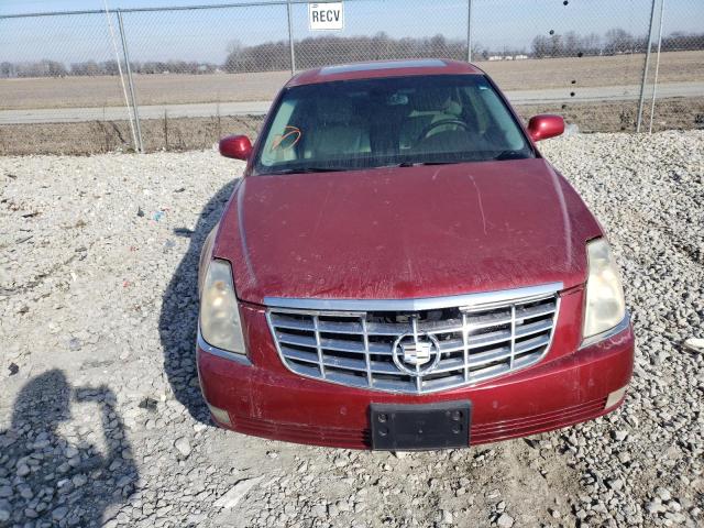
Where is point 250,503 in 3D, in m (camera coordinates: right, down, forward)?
(-0.44, 1.03, 2.42)

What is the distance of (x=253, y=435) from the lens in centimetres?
233

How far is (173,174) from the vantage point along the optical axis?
8195mm

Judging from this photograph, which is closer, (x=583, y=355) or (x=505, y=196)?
(x=583, y=355)

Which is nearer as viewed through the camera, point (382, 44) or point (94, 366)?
point (94, 366)

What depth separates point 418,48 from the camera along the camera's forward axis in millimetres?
11828

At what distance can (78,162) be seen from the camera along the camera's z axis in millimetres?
9328

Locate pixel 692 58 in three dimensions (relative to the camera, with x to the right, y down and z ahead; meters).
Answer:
(16.36, -9.86, 27.06)

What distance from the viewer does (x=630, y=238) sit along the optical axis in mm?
5031

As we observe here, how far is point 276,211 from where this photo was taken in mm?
2764

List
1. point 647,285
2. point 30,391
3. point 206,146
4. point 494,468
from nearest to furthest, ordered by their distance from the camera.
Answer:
point 494,468 < point 30,391 < point 647,285 < point 206,146

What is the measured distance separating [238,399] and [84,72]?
13385 millimetres

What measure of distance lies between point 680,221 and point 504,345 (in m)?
4.12

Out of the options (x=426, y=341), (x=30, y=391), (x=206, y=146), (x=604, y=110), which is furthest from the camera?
(x=604, y=110)

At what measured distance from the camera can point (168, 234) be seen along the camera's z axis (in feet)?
18.9

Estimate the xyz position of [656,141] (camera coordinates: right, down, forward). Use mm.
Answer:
(4476, -1805, 8289)

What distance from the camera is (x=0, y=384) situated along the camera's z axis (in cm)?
339

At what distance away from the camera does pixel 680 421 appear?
2.74 m

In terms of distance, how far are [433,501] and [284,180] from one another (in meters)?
1.79

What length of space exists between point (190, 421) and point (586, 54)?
1161 cm

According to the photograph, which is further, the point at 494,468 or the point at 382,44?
the point at 382,44

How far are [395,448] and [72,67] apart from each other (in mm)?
13205

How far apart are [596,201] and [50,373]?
5288mm
